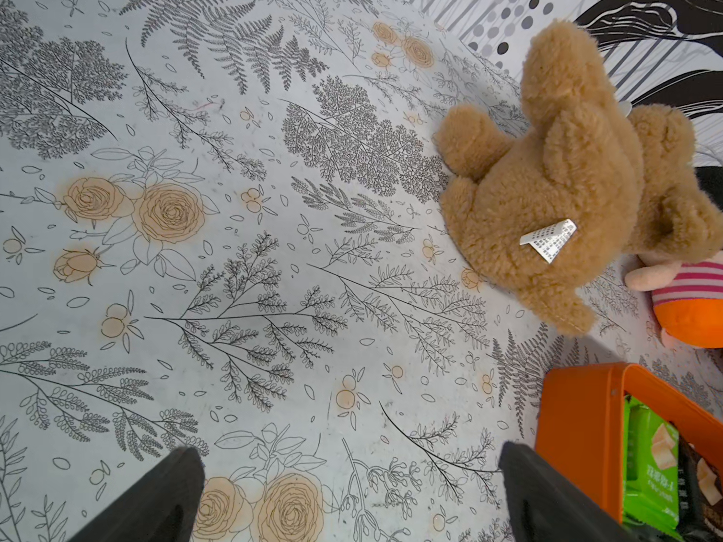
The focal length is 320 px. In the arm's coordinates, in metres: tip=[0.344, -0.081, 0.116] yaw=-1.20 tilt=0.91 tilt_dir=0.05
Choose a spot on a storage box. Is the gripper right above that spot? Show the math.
Storage box: pixel (580, 428)
Going straight down, the gripper lands at: (276, 437)
Error right in the image ≈ 0.207 m
Error up in the image ≈ 0.000 m
Image right, in the arm's axes = (cos(yaw), sin(yaw)) = (cos(-1.20), sin(-1.20)) = (0.362, -0.932)
Image up, in the arm's axes = (-sin(yaw), cos(yaw)) = (0.932, 0.362)
Move = error right × image right + error up × image up = 0.207 × (0.362, -0.932) + 0.000 × (0.932, 0.362) = (0.075, -0.193) m
New position = tip + move = (0.344, -0.081) + (0.075, -0.193) = (0.419, -0.274) m
Distance to move = √(0.075² + (-0.193)²) = 0.207 m
Lined up (within 0.02 m)? 0.207 ≥ 0.02, so no
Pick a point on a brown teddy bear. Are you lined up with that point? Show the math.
Brown teddy bear: pixel (554, 175)
Going straight down, the gripper lands at: (276, 437)
Error right in the image ≈ 0.151 m
Error up in the image ≈ 0.144 m
Image right, in the arm's axes = (cos(yaw), sin(yaw)) = (cos(-1.20), sin(-1.20)) = (0.362, -0.932)
Image up, in the arm's axes = (-sin(yaw), cos(yaw)) = (0.932, 0.362)
Move = error right × image right + error up × image up = 0.151 × (0.362, -0.932) + 0.144 × (0.932, 0.362) = (0.189, -0.089) m
New position = tip + move = (0.344, -0.081) + (0.189, -0.089) = (0.533, -0.170) m
Distance to move = √(0.189² + (-0.089)²) = 0.209 m
Lined up (within 0.02 m)? 0.209 ≥ 0.02, so no
